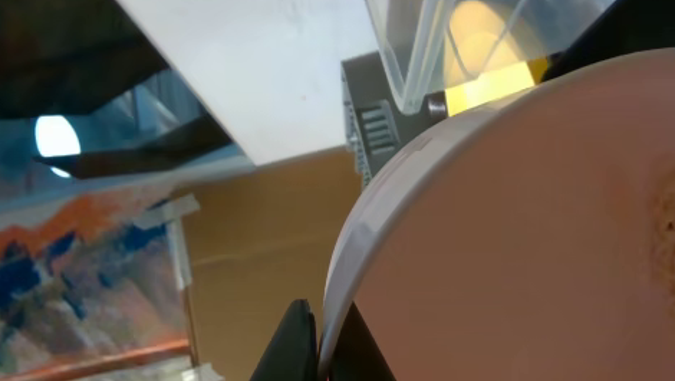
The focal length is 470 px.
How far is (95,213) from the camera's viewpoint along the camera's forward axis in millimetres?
1299

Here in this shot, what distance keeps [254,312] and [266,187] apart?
0.325m

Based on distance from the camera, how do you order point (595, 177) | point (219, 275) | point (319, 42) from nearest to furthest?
1. point (595, 177)
2. point (319, 42)
3. point (219, 275)

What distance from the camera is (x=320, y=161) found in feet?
4.100

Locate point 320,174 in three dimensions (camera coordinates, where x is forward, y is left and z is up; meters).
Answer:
(1.243, 0.045, 0.043)

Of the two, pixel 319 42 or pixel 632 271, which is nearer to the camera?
pixel 632 271

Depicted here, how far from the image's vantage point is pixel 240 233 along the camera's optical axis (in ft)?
4.064

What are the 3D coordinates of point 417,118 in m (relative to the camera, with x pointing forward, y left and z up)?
(0.551, -0.093, 0.085)

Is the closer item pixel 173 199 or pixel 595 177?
pixel 595 177

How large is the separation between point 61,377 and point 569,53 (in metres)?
1.442

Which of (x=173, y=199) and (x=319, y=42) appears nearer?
(x=319, y=42)

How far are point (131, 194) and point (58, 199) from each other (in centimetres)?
23.0

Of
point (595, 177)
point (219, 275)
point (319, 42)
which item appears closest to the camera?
point (595, 177)

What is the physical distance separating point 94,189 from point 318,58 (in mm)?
873

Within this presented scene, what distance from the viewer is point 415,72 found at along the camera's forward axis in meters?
0.187

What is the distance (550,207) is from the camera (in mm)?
123

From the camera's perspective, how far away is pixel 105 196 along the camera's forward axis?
130.5 cm

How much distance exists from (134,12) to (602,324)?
634mm

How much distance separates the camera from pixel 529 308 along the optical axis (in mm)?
134

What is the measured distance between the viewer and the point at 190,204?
50.03 inches

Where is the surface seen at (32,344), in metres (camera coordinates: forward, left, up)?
(1.245, 0.836, -0.421)

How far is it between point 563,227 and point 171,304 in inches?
49.13

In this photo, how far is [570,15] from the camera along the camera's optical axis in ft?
0.752
